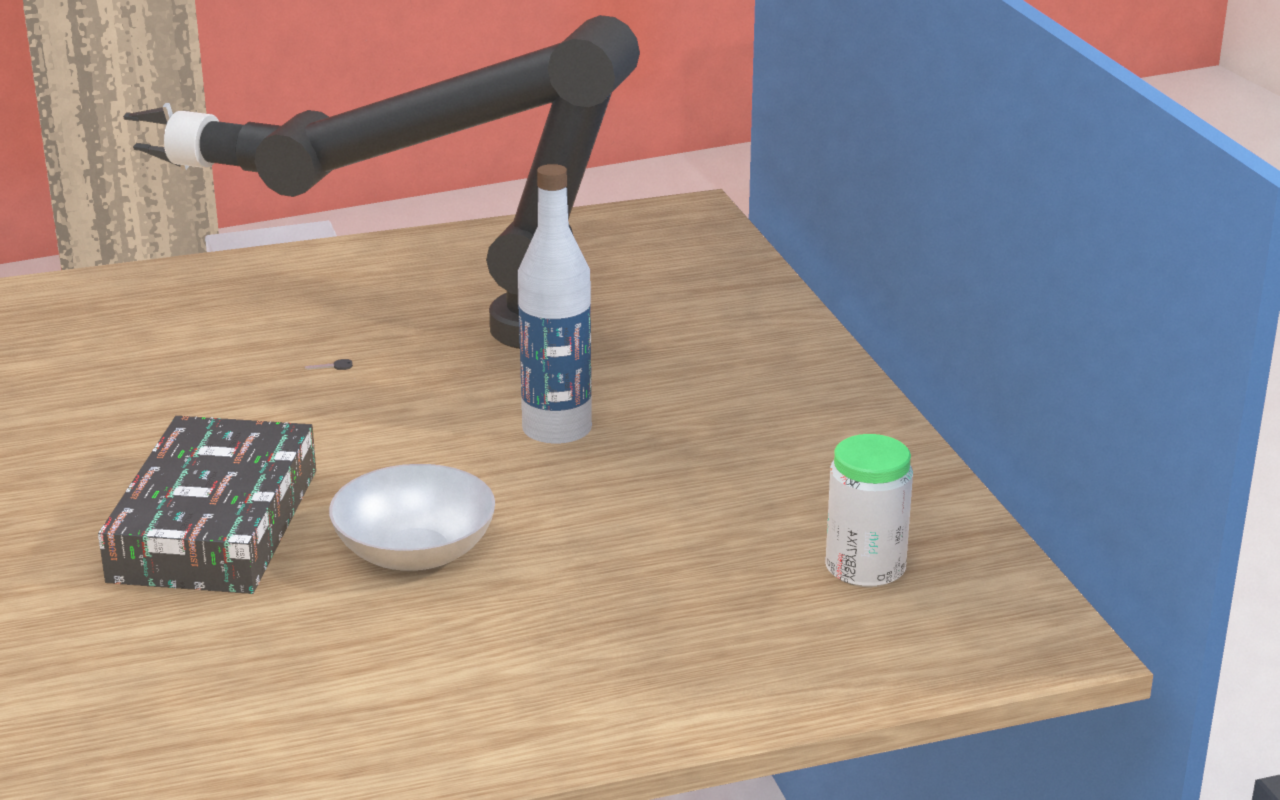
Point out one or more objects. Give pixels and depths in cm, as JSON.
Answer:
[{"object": "jar", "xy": [869, 510], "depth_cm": 198.1}, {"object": "key", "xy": [336, 365], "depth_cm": 242.2}]

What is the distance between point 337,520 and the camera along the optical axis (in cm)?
206.5

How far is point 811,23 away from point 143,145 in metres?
0.83

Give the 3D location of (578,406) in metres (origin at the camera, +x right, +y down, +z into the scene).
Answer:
(-0.066, 0.007, 2.260)

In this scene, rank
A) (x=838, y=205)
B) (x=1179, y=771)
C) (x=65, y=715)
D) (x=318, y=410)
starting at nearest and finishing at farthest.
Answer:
1. (x=65, y=715)
2. (x=1179, y=771)
3. (x=318, y=410)
4. (x=838, y=205)

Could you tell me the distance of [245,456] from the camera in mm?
2131

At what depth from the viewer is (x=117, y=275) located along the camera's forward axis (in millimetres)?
2639

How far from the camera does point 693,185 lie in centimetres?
520.5

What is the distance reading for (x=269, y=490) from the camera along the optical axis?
6.803ft

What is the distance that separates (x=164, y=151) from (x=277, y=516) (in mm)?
670

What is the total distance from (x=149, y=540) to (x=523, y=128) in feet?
10.76

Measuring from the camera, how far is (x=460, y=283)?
262.0 cm

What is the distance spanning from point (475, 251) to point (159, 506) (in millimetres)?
763

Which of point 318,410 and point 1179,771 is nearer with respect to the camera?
point 1179,771

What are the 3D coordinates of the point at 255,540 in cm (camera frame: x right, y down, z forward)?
(-36.6, 13.4, 201.2)

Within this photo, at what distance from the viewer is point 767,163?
9.275ft

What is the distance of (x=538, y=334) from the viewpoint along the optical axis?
87.09 inches

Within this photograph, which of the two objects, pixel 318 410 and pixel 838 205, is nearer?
pixel 318 410
